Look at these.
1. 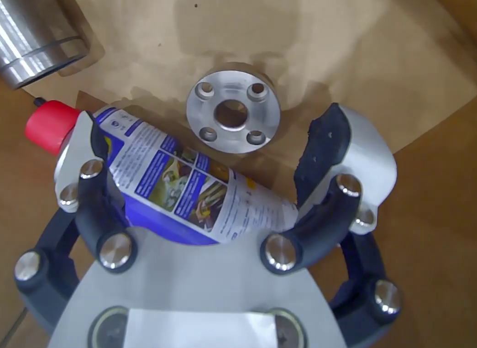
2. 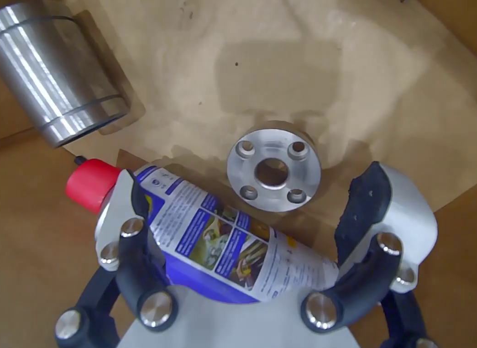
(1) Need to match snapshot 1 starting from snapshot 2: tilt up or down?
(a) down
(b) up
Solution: (a) down
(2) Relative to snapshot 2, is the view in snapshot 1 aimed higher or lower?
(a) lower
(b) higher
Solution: (a) lower
